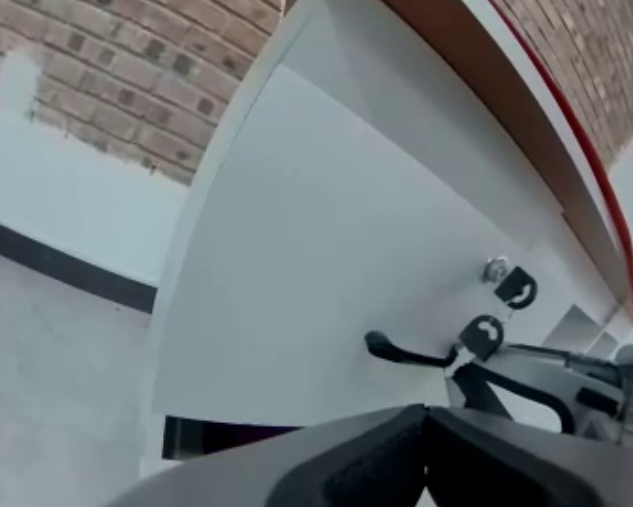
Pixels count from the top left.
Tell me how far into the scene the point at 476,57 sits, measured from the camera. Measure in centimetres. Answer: 13.6 centimetres
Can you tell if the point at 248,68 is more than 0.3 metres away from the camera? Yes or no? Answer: yes
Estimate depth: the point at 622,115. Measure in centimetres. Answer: 75.4 centimetres
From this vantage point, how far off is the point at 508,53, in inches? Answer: 4.4 inches
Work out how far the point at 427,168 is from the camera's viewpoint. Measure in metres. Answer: 0.203 metres
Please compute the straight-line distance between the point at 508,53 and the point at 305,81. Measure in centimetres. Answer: 12.0 centimetres
